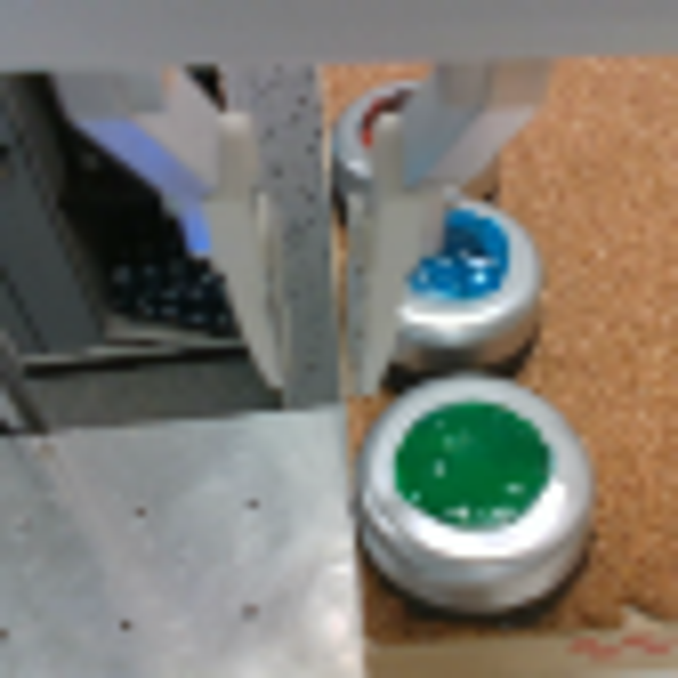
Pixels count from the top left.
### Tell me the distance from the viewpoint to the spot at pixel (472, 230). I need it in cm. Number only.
29.2

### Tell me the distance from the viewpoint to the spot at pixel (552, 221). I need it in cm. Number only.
35.1

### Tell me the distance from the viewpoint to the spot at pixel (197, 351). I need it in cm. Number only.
188.7

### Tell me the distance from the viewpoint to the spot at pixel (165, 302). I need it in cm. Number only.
183.7

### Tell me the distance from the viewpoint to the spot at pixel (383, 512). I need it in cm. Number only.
23.7

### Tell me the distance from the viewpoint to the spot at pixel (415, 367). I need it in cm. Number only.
28.5

